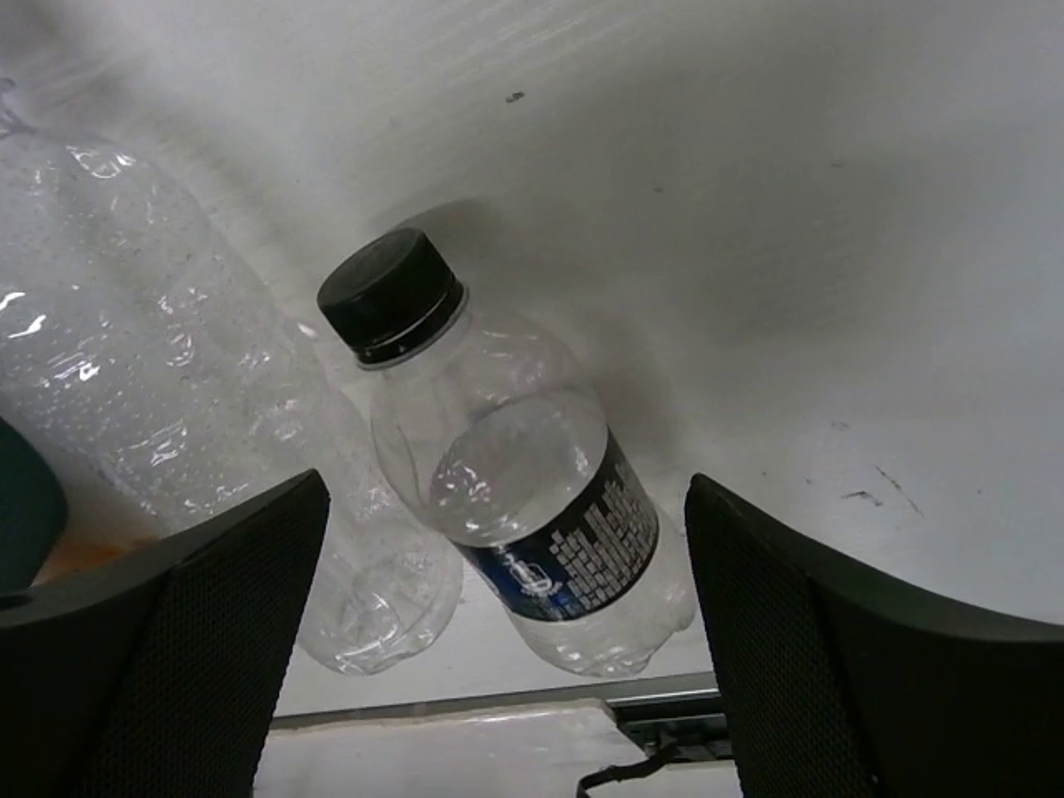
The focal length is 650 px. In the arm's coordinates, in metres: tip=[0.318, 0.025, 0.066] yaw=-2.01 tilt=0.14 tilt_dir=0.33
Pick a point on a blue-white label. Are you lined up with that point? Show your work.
Blue-white label: pixel (577, 564)
Spot straight below the gripper: (511, 443)
Error right in the image ≈ 0.019 m
Error up in the image ≈ -0.033 m
Image right, in the arm's axes = (cos(yaw), sin(yaw)) = (cos(-2.01), sin(-2.01)) = (-0.425, -0.905)
Image up, in the arm's axes = (-sin(yaw), cos(yaw)) = (0.905, -0.425)
Move = error right · image right + error up · image up = 0.019 · (-0.425, -0.905) + (-0.033) · (0.905, -0.425) = (-0.038, -0.003) m
Target = tip + move = (0.318, 0.025) + (-0.038, -0.003) = (0.280, 0.022) m
Length of the move = √((-0.038)² + (-0.003)²) = 0.038 m
Lined up (within 0.02 m)? 0.038 ≥ 0.02, so no
